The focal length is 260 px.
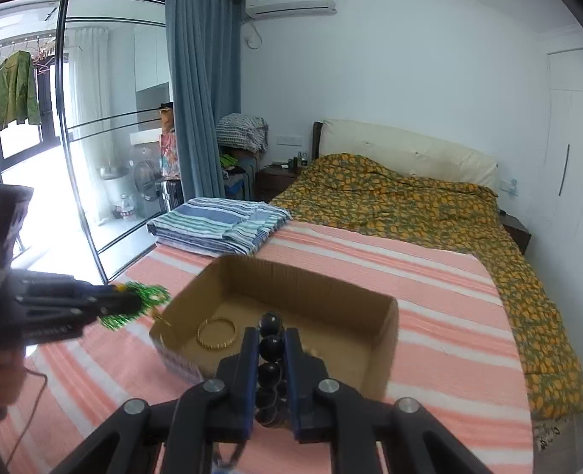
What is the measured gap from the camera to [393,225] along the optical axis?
1473 mm

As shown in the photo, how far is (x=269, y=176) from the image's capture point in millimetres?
2430

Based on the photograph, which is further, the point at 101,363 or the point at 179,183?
the point at 179,183

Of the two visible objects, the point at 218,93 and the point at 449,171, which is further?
the point at 218,93

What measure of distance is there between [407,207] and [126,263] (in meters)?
2.137

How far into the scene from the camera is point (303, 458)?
22.0cm

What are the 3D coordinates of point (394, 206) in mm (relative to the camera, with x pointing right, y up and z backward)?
(716, 224, -1719)

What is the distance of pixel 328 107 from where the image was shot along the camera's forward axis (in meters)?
2.184

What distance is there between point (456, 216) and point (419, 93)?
1121 mm

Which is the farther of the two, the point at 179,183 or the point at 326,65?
the point at 326,65

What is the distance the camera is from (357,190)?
1934 millimetres

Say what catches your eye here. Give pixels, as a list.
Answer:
- black bracelet (269,346)

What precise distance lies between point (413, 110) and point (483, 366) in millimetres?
2218

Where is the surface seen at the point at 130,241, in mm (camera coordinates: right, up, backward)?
(-1399, -10, -1975)

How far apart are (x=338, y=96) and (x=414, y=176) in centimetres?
96.6

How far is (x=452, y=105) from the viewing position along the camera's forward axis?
176.6 cm

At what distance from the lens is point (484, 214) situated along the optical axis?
1630mm

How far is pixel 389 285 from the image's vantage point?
1.682ft
